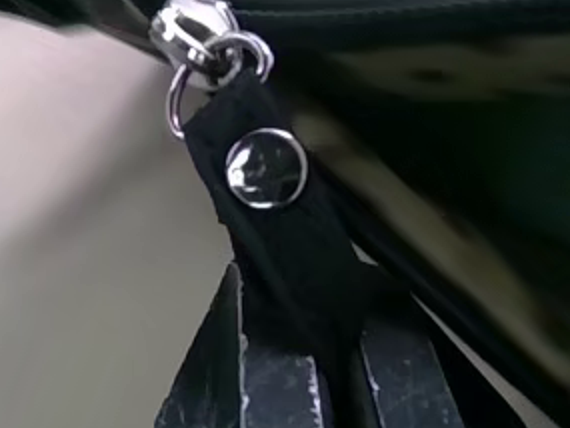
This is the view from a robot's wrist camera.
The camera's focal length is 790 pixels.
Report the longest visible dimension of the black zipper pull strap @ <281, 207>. 30 mm.
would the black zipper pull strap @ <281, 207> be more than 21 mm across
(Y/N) N.
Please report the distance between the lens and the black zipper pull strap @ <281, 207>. 77 mm.
